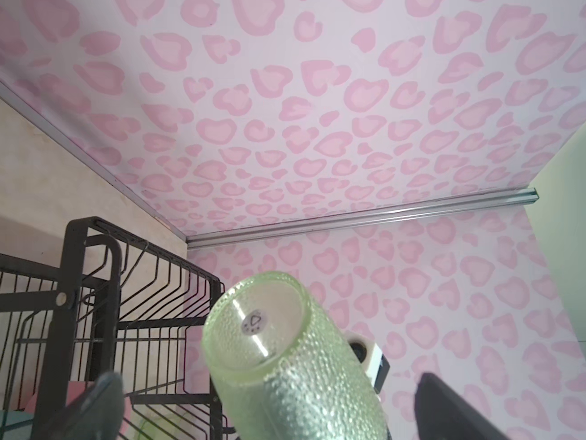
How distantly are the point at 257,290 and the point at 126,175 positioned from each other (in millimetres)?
601

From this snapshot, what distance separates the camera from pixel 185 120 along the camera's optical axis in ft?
1.679

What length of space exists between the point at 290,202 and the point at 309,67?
1.262 feet

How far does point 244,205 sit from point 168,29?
0.456 m

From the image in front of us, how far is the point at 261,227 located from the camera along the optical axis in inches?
35.40

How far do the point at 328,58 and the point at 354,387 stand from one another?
1.405 feet

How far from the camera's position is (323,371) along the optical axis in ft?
0.445

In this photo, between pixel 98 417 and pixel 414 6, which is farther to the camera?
pixel 414 6

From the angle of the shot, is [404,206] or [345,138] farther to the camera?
[404,206]

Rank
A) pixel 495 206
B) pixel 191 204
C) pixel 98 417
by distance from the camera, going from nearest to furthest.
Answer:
1. pixel 98 417
2. pixel 191 204
3. pixel 495 206

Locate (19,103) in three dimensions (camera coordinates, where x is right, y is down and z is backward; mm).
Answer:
(-409, -163, -412)

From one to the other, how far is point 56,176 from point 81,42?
0.202 m

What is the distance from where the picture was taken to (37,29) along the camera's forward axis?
348 millimetres

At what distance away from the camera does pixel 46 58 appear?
1.252 ft

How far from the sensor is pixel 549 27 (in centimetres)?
46.4

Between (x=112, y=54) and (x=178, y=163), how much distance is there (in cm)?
23.9

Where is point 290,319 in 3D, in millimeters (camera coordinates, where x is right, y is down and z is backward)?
(-2, 41, -132)

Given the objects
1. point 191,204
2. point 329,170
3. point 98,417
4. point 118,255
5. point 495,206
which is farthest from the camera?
point 495,206

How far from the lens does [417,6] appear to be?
40.7cm

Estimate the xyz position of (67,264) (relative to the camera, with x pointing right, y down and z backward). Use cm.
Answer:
(-15.3, 2.9, -19.1)

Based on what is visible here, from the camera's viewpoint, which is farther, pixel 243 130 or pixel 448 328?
pixel 448 328

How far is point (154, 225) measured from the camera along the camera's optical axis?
0.713 metres

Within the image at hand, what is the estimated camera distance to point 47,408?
163 mm
